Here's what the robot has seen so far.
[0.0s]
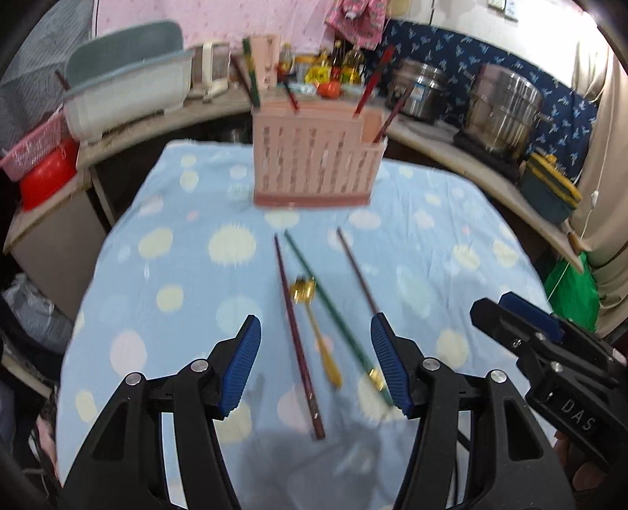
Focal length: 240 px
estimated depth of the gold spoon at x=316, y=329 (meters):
0.23
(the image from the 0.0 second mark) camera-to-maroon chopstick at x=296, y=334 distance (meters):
0.22
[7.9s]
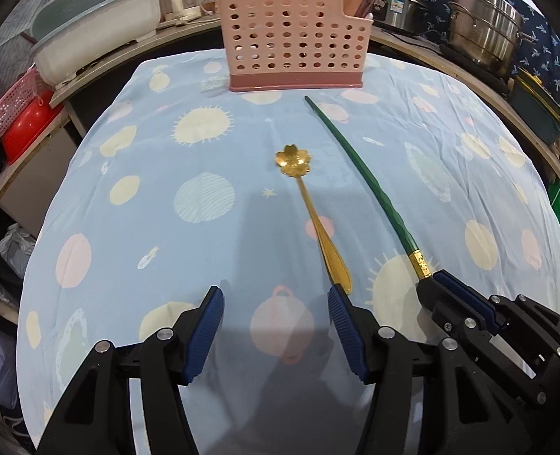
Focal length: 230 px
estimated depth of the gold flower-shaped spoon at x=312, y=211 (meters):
0.15
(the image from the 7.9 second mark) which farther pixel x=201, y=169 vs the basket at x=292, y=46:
basket at x=292, y=46
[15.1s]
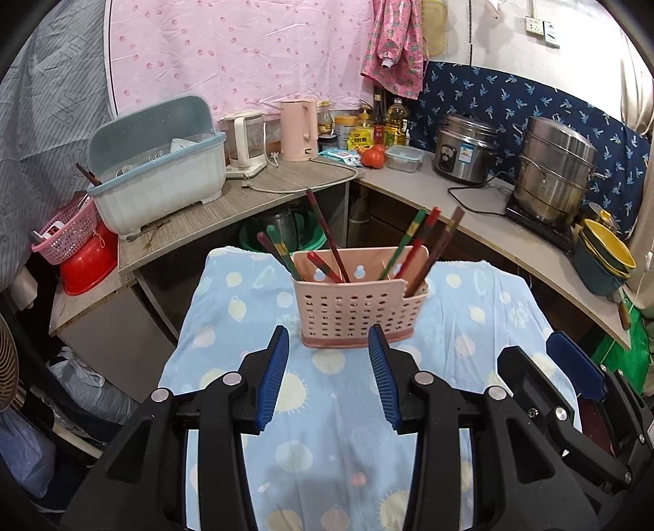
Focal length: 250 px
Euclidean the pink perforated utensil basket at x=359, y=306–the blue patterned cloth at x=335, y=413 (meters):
0.15
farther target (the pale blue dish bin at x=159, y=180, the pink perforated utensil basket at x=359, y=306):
pale blue dish bin
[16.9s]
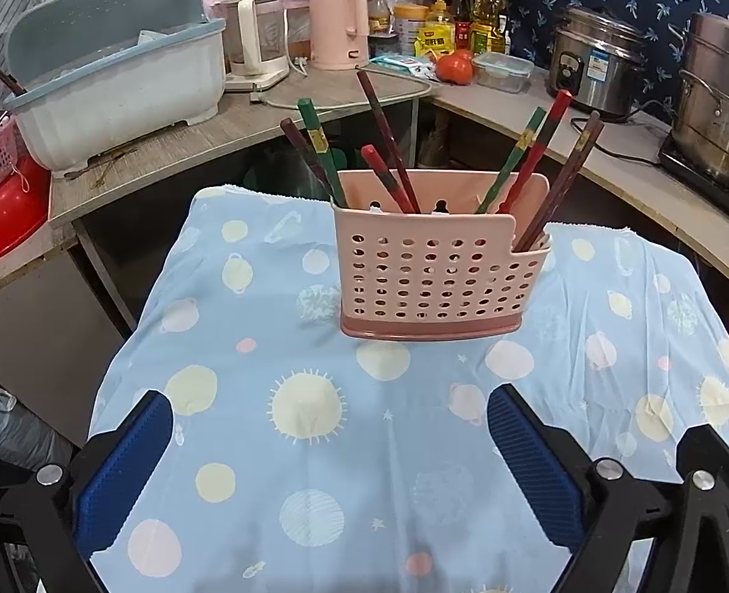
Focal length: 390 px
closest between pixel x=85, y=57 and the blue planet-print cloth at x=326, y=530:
blue planet-print cloth at x=326, y=530
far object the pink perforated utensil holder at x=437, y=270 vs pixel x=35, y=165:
pixel x=35, y=165
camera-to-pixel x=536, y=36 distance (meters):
1.02
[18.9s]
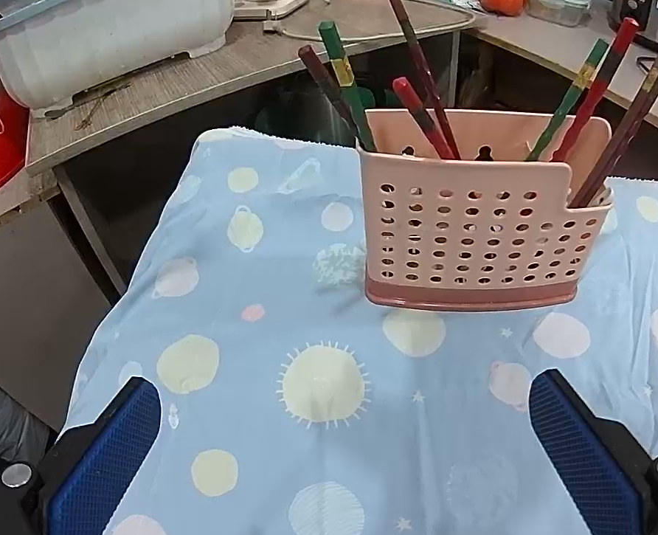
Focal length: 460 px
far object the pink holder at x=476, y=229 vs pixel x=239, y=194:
pixel x=239, y=194
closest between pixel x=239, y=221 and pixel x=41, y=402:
pixel x=239, y=221
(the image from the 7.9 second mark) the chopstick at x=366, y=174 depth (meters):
0.17
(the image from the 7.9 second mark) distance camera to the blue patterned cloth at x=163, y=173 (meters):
0.18
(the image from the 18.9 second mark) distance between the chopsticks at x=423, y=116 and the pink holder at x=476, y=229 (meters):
0.10
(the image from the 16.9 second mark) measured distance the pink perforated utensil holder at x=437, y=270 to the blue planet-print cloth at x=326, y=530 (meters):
0.22
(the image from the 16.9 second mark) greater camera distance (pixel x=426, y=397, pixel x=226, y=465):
pixel x=426, y=397
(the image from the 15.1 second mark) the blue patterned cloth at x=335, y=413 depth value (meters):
0.30
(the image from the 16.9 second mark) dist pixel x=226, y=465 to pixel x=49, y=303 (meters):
0.53
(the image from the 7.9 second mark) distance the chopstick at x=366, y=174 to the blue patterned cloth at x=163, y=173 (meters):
0.17
